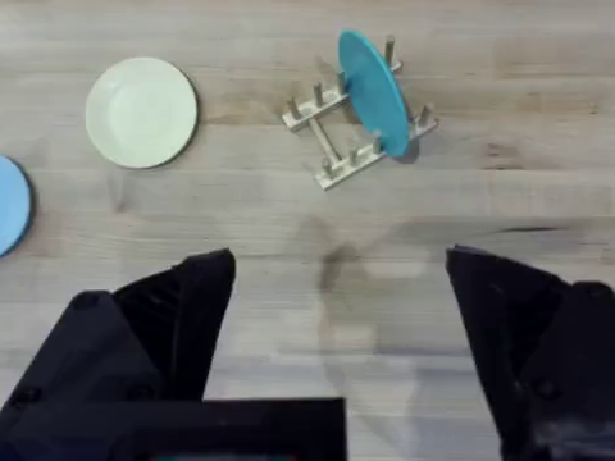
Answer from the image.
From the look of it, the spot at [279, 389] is 18.0 inches from the camera.
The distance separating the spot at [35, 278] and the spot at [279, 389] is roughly 10.7 inches.
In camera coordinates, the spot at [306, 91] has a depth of 18.6 inches.
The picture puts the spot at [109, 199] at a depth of 19.3 inches.
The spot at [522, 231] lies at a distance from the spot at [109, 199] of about 16.2 inches.
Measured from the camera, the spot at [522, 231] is 17.3 inches away.
